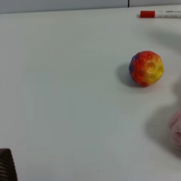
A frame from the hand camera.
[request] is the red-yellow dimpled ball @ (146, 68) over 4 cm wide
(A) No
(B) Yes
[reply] B
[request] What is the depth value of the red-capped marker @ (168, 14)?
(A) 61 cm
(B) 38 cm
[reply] A
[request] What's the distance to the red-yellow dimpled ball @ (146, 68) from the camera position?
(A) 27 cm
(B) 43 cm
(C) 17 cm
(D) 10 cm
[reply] B
